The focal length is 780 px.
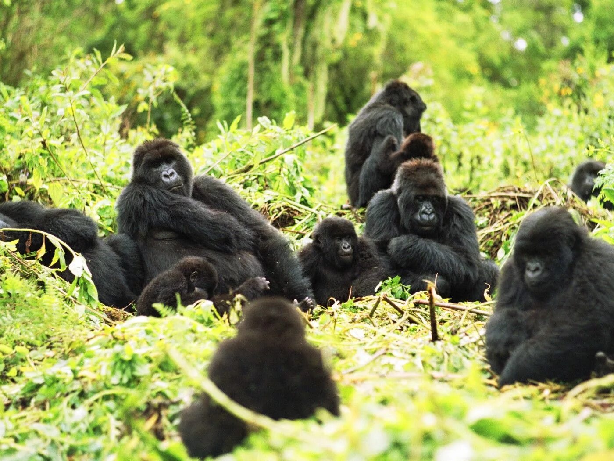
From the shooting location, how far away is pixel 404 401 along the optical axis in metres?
2.50

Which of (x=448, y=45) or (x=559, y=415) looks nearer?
(x=559, y=415)

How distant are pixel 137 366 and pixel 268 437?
41.4 inches

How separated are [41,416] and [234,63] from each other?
1047cm

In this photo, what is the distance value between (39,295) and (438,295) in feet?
7.95

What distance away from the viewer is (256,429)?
2.54 metres

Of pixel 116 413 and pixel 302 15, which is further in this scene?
pixel 302 15

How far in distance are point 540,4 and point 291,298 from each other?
18.1 metres

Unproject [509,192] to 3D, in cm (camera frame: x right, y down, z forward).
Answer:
(189, -35, 721)

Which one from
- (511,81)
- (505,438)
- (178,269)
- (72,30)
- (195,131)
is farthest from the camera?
(511,81)

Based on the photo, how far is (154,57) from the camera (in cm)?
1520

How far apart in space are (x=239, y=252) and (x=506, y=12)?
16679mm

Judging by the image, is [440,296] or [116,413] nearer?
[116,413]

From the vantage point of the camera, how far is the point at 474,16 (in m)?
18.9

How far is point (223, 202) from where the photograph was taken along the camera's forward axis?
5583 mm

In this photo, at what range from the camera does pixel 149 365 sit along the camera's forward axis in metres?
3.32

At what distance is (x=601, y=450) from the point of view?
2.04 m

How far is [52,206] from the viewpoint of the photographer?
6594 millimetres

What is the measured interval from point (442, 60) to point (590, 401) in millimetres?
13721

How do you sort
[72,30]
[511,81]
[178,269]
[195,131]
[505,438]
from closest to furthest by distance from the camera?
[505,438] → [178,269] → [72,30] → [195,131] → [511,81]

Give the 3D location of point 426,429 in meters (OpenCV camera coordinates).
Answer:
(0.33, 0.55, 2.14)

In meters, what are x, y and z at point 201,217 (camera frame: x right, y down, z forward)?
(-0.71, -0.09, 5.26)

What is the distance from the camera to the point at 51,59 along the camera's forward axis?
971cm
